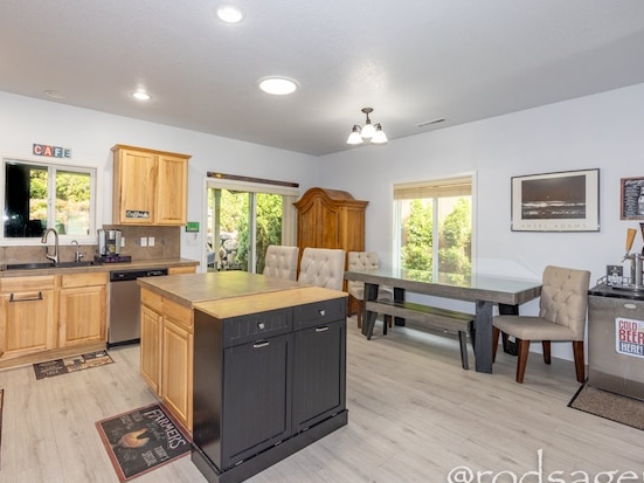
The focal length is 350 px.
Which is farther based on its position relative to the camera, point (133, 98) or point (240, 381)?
point (133, 98)

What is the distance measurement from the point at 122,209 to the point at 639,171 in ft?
17.4

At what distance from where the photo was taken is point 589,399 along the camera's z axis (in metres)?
2.95

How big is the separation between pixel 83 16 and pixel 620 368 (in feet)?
15.5

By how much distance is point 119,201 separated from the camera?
156 inches

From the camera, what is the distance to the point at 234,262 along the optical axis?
5.60 metres

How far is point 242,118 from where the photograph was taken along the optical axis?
434 centimetres

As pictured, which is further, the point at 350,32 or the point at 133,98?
the point at 133,98

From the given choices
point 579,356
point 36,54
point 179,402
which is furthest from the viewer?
point 579,356

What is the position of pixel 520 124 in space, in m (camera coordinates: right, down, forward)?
(2.25, -1.33, 4.19)

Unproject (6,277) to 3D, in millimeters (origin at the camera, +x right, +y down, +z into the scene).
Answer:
(-2890, 332, 3073)

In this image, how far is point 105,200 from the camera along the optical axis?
13.6ft

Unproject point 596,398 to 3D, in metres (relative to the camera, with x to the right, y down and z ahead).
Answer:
(2.18, 1.25, 2.97)

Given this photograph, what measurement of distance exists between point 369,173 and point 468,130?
162 cm

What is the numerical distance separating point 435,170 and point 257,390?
4000 millimetres

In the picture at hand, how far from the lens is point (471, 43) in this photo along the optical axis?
2.66 m

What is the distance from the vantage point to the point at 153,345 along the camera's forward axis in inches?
102

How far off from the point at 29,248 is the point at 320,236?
12.3 ft

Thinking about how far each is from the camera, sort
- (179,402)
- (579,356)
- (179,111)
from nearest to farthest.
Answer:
(179,402) → (579,356) → (179,111)

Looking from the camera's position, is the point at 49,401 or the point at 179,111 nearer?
the point at 49,401

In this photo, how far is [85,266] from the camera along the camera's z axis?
3.60 m

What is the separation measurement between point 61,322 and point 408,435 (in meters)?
3.35

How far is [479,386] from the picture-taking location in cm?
316
